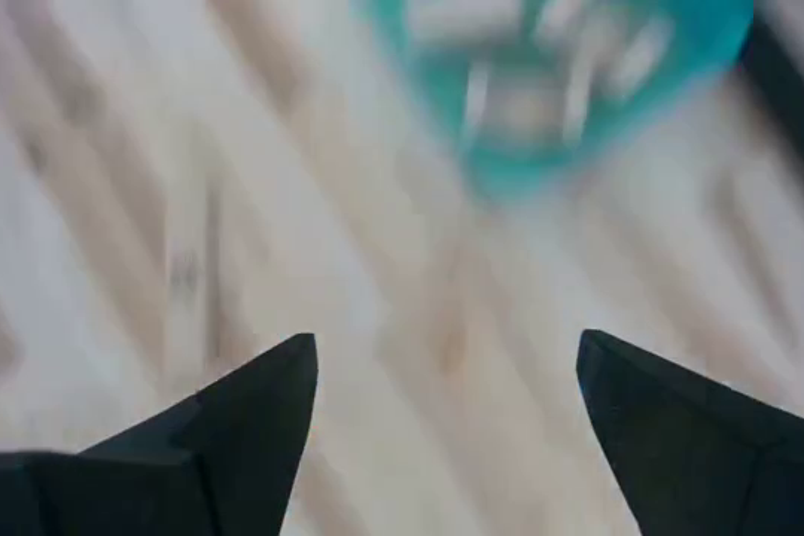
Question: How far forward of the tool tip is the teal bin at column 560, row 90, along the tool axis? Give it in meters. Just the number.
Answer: 0.173

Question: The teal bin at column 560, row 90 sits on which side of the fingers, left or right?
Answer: right

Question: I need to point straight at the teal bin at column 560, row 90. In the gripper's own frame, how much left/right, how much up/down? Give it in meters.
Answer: 0.072 right and 0.055 up

